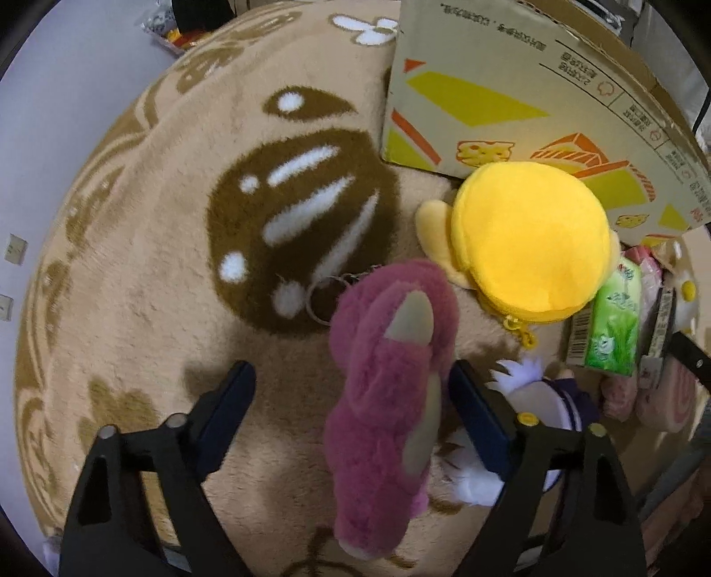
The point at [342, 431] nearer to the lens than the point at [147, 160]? Yes.
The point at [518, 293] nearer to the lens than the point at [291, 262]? Yes.
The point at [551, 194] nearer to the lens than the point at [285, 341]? Yes.
